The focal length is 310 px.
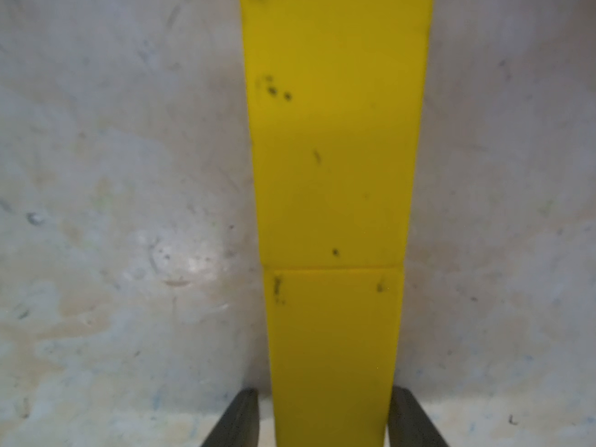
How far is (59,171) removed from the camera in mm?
70

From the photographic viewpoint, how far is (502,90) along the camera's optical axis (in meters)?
0.058

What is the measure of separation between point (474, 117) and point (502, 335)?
0.058 metres

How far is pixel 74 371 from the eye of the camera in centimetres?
9.2

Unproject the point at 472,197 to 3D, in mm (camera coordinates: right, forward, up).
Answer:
(41, 67, 6)

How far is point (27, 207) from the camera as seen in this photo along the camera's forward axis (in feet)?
0.241

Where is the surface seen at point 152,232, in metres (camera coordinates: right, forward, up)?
(-0.033, 0.075, -0.002)

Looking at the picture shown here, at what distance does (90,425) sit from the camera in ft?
0.330

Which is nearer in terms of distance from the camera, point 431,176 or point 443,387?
point 431,176

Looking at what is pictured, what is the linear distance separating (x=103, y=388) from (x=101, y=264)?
0.039 m

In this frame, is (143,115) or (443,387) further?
(443,387)

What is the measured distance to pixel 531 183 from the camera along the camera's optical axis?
65mm

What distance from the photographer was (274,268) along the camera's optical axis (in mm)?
62

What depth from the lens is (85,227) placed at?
7.5 cm

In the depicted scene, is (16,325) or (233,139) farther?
(16,325)

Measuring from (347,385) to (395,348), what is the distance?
0.56 inches

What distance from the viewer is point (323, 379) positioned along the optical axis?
0.072 m

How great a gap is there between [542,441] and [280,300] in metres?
0.109

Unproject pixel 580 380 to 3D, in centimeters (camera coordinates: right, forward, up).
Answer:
(8.8, 8.8, -4.5)

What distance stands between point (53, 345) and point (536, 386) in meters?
0.139

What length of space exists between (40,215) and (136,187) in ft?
0.075
